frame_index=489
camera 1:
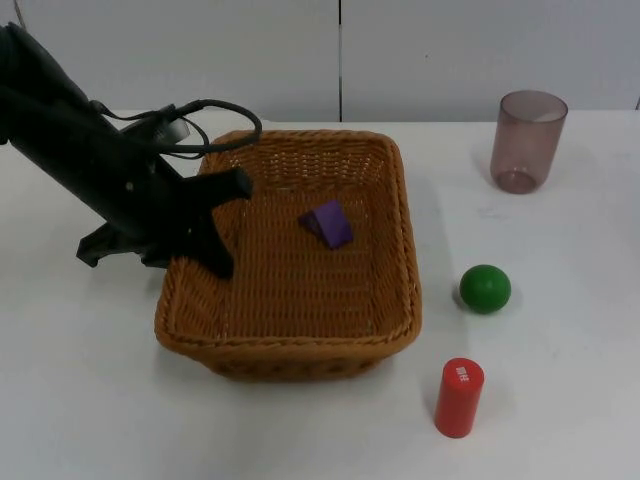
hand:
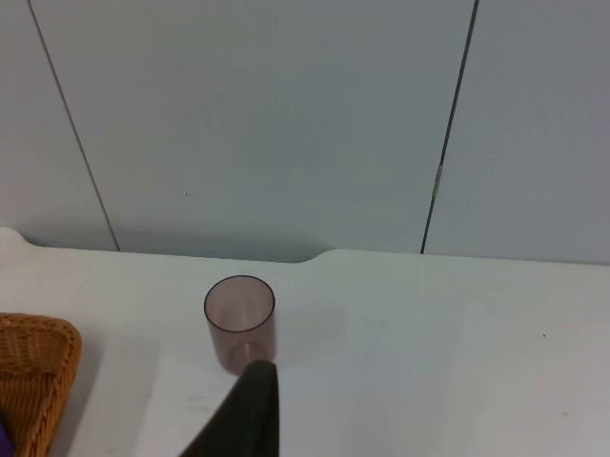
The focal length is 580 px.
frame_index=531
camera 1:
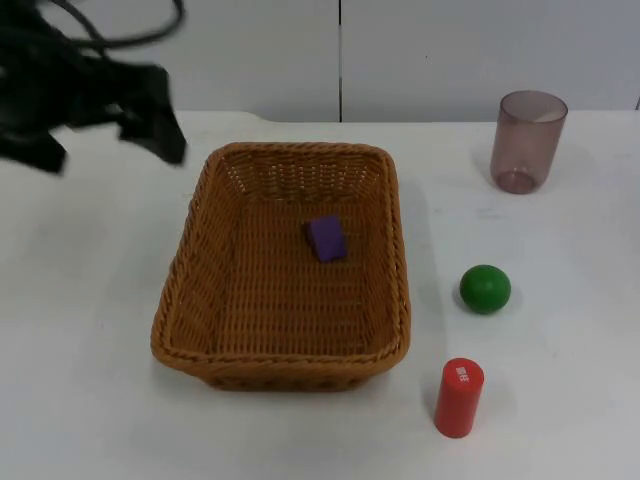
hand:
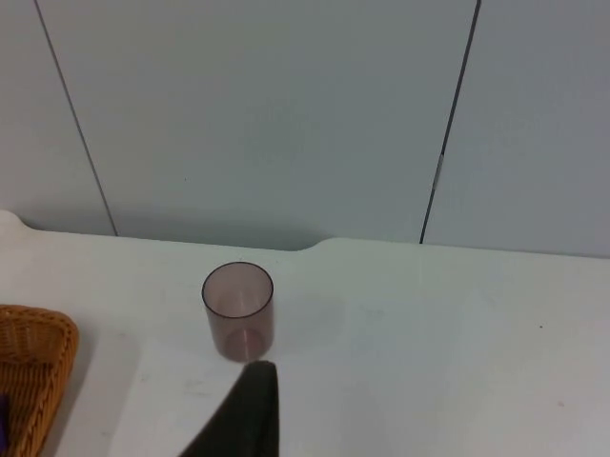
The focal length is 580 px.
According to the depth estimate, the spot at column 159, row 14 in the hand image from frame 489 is 53 cm from the camera.
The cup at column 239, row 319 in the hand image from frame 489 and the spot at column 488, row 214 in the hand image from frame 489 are 31 cm apart.
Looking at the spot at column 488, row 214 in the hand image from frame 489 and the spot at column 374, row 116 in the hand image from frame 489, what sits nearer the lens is the spot at column 374, row 116 in the hand image from frame 489.
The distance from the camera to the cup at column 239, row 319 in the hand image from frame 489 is 62 cm.
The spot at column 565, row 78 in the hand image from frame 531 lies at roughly 54 cm from the camera.
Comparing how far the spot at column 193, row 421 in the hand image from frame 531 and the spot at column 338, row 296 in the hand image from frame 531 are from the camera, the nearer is the spot at column 193, row 421 in the hand image from frame 531.
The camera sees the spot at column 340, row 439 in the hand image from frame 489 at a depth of 57 cm.
